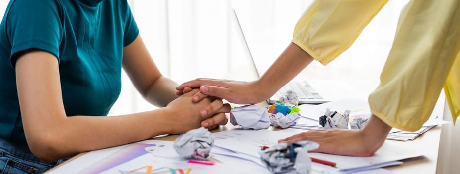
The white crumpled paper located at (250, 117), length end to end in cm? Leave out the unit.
7
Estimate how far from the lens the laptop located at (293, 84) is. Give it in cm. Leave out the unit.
160
